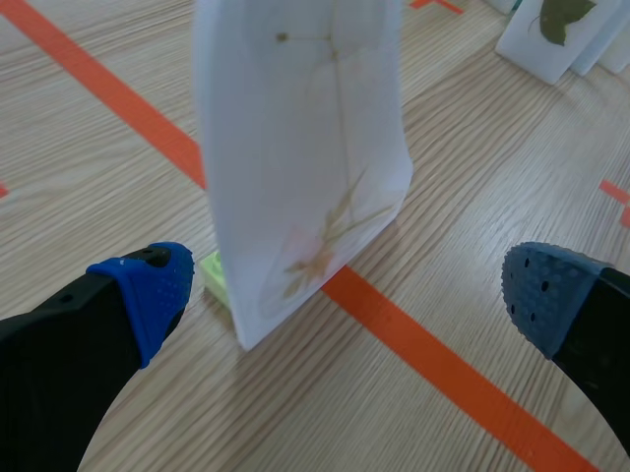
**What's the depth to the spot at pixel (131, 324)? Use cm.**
~9.0 cm

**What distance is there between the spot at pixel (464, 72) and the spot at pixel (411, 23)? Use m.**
~0.074 m

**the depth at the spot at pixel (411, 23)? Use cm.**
~34.4 cm

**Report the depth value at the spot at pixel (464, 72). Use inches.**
~12.3 in

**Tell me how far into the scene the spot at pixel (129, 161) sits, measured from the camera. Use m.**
~0.208 m

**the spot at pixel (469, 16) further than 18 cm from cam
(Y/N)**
Y

